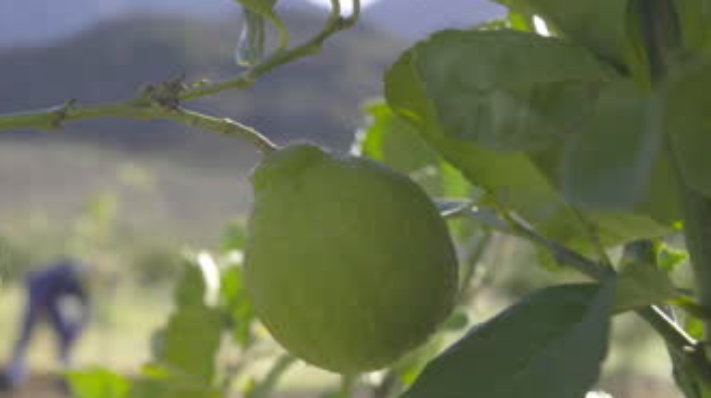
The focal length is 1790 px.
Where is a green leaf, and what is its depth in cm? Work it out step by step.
Position in the image: (513, 173)
Edge pixels: (386, 91), (662, 235)
Size in the image = √((662 - 386)² + (235 - 91)²) = 311 px
Physical size ≈ 10.9 cm
Distance from the camera = focal length × physical size / size in the image = 1790 × 10.9 / 311 = 62.7 cm
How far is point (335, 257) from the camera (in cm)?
62.8
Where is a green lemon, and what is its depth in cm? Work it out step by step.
Position in the image: (345, 259)
Edge pixels: (270, 153), (408, 349)
Size in the image = √((408 - 270)² + (349 - 153)²) = 240 px
Physical size ≈ 8.5 cm
Distance from the camera = focal length × physical size / size in the image = 1790 × 8.5 / 240 = 63.4 cm
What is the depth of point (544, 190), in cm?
62.4
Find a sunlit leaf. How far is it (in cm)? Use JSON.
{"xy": [488, 396], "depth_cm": 56.8}
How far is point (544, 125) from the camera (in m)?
0.579
